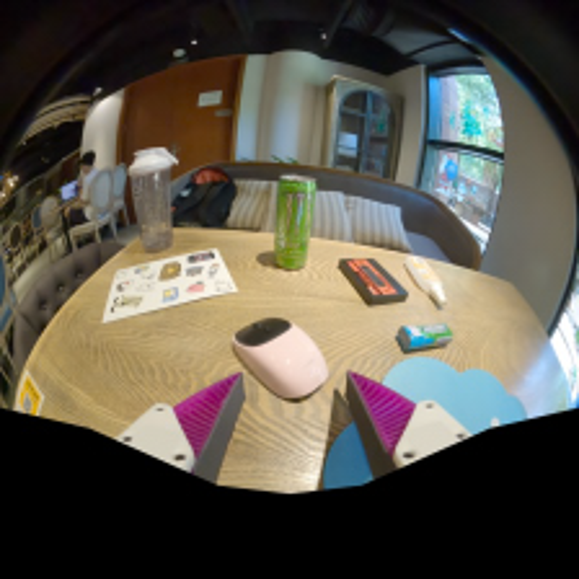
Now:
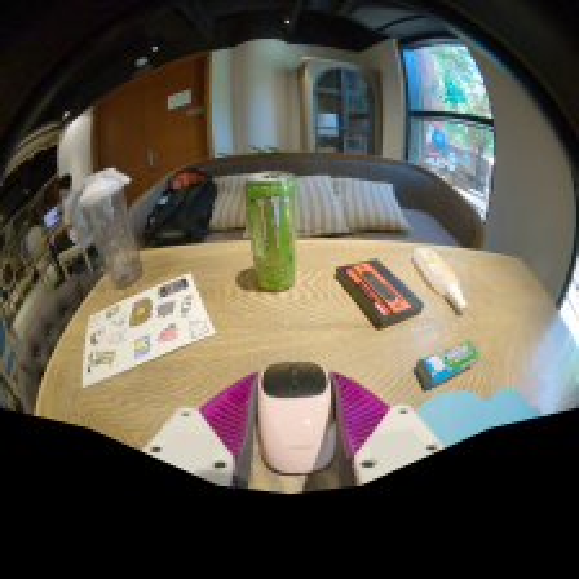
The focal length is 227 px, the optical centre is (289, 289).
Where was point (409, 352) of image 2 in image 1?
[393, 325]
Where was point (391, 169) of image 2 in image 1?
[401, 193]
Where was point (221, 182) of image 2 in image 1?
[241, 184]
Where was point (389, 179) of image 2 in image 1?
[397, 203]
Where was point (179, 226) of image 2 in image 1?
[198, 218]
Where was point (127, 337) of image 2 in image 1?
[156, 287]
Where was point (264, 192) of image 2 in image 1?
[293, 189]
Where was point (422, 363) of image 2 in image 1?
[402, 328]
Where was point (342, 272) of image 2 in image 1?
[344, 263]
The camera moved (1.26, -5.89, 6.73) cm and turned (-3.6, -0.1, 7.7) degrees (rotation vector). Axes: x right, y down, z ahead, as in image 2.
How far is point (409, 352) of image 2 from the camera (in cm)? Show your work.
Match in image 1: (393, 325)
Lens distortion: too large to triangulate
Depth by eye ≈ 22.0 cm
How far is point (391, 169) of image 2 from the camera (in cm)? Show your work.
Match in image 1: (401, 193)
Lens distortion: too large to triangulate
Depth by eye ≈ 109.1 cm
